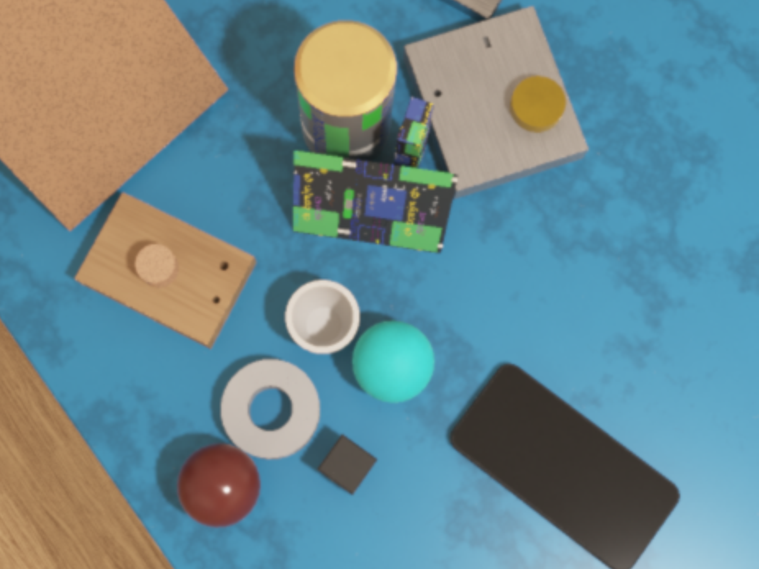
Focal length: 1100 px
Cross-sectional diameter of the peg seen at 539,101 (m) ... 0.039
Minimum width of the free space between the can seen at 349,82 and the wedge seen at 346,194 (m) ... 0.018
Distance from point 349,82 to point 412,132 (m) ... 0.052
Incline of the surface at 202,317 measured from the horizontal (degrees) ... 0
